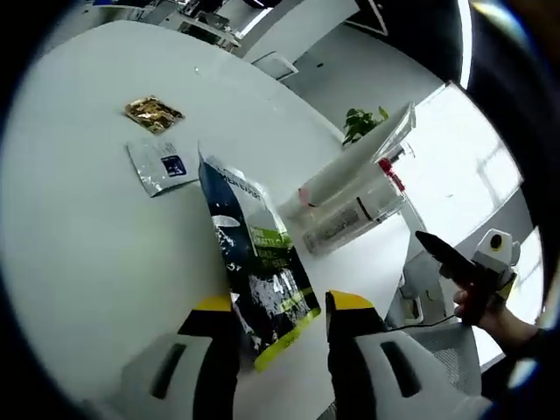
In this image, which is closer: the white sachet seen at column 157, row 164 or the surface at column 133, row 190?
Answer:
I'd say the surface at column 133, row 190.
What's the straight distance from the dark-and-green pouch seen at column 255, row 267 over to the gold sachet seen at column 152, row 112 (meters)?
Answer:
Estimated: 0.206 meters.
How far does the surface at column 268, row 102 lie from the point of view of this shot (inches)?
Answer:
18.4 inches, roughly.
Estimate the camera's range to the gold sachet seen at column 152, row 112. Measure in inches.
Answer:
Around 6.0 inches.
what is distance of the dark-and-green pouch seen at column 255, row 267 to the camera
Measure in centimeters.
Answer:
About 12.2 centimeters from the camera.
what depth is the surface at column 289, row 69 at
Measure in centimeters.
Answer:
It's roughly 105.6 centimeters from the lens.
